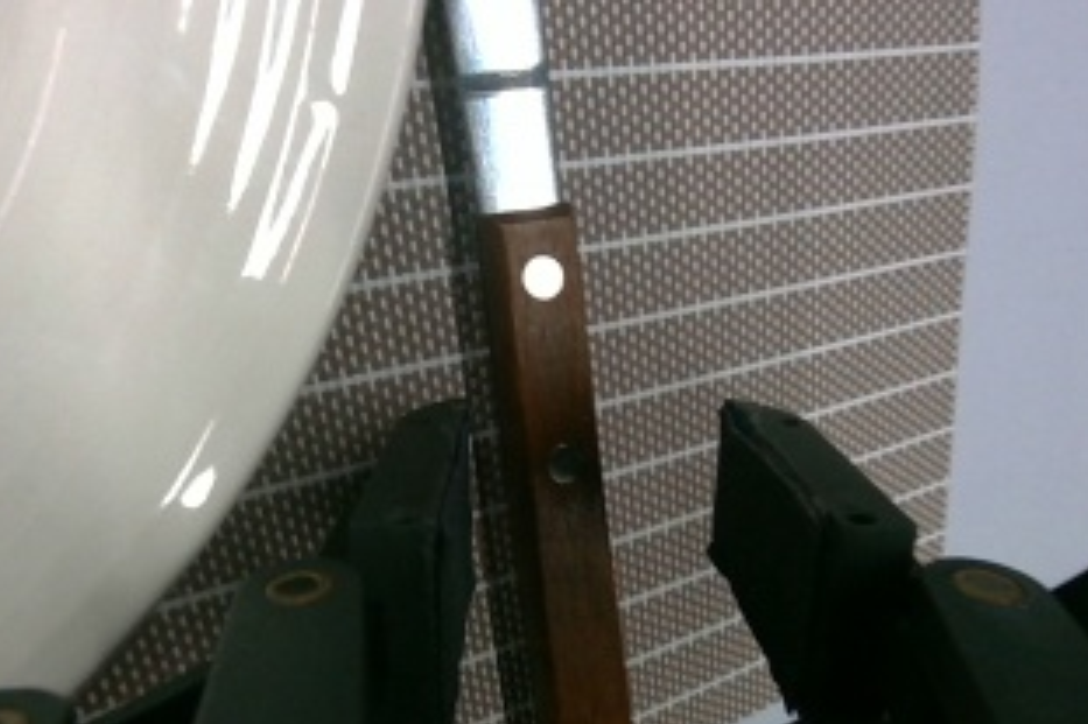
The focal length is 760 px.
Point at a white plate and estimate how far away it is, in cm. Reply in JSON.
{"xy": [85, 169], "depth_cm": 6.3}
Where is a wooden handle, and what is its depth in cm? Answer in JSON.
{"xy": [533, 271], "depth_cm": 10.5}
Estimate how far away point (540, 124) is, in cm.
9.5
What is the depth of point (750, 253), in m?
0.132
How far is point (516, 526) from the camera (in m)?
0.120
